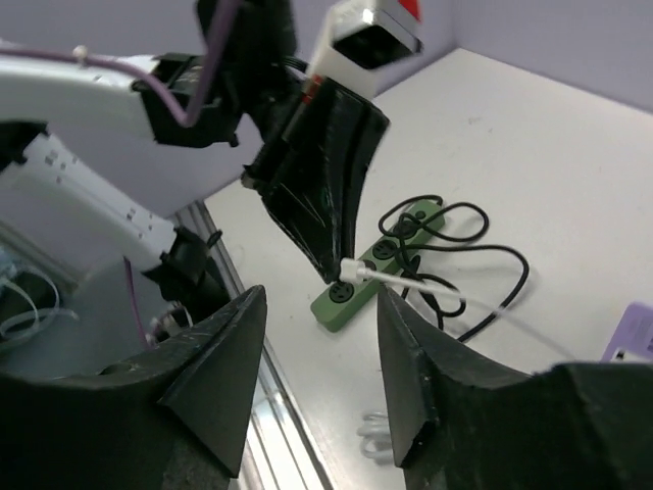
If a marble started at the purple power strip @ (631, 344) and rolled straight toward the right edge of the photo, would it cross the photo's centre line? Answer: no
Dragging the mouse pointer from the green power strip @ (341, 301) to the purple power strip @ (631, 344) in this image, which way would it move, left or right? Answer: right
